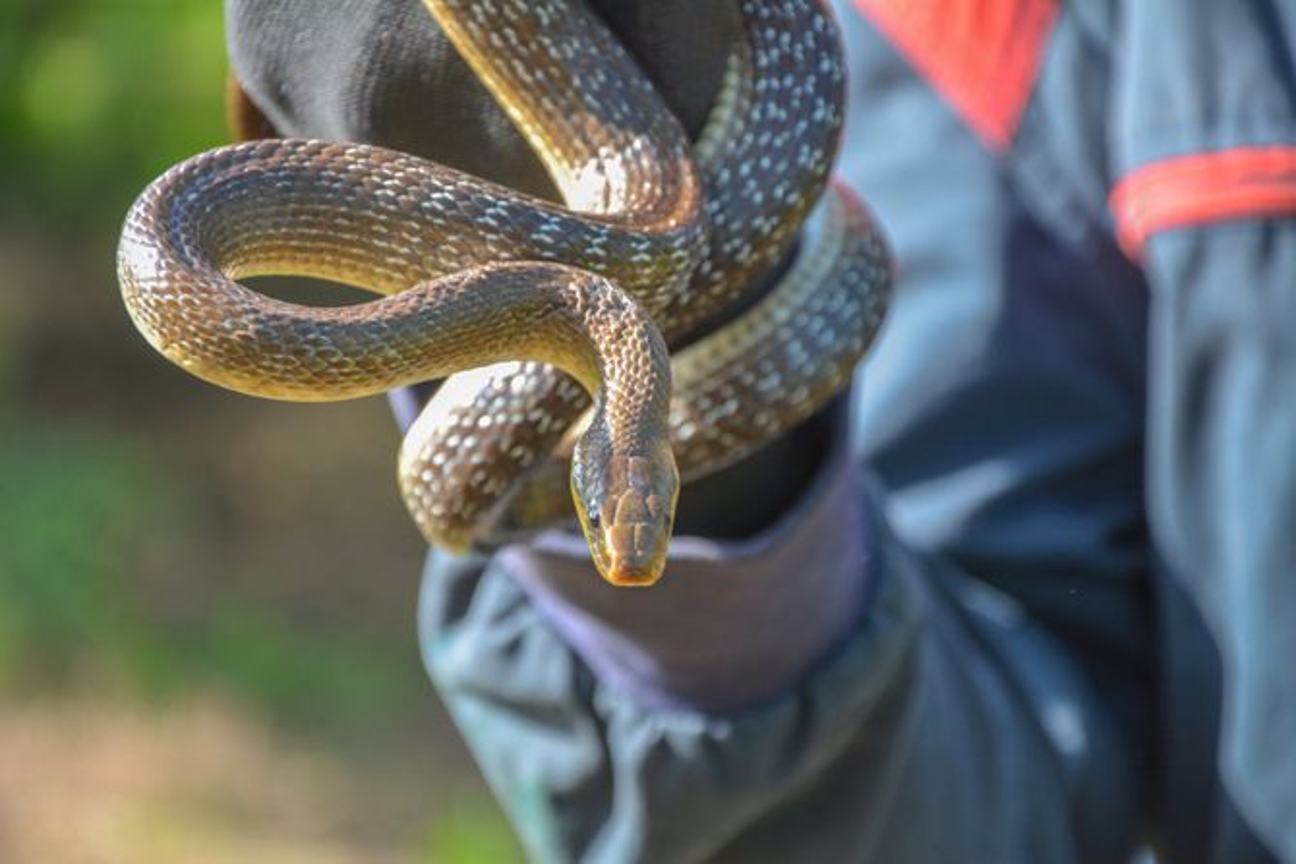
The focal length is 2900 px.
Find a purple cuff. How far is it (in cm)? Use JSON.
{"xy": [716, 602], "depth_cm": 82.0}
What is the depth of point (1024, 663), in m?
0.94
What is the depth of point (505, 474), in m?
0.77
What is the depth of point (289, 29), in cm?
78.8
